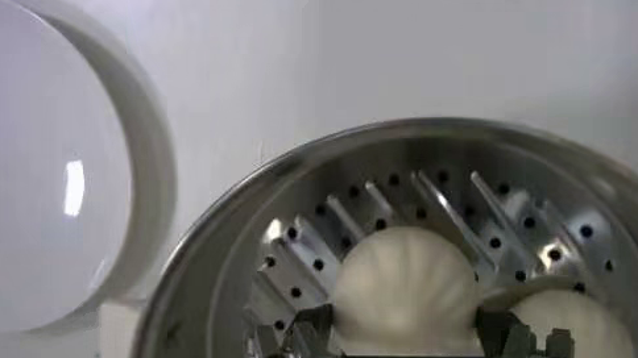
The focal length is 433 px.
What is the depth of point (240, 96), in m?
0.39
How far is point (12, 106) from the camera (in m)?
0.40
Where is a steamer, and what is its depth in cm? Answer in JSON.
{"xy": [202, 319], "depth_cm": 25.7}
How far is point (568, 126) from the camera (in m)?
0.38
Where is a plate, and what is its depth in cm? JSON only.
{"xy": [22, 169], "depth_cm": 41.3}
